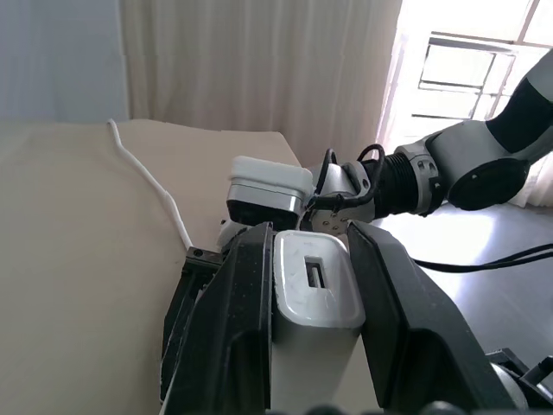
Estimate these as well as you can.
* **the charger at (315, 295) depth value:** 0.08 m
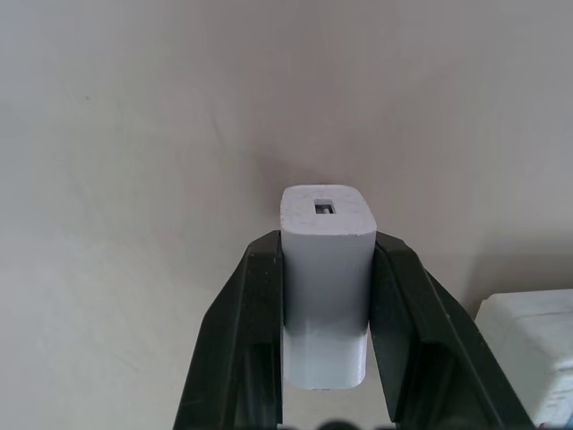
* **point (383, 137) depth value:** 0.10 m
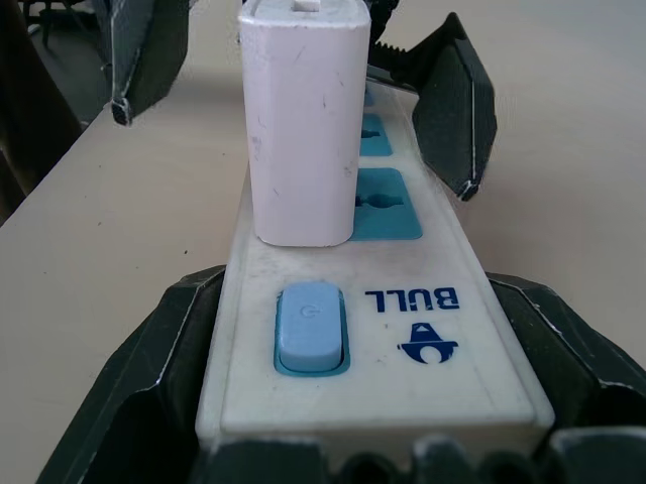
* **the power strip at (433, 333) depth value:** 0.07 m
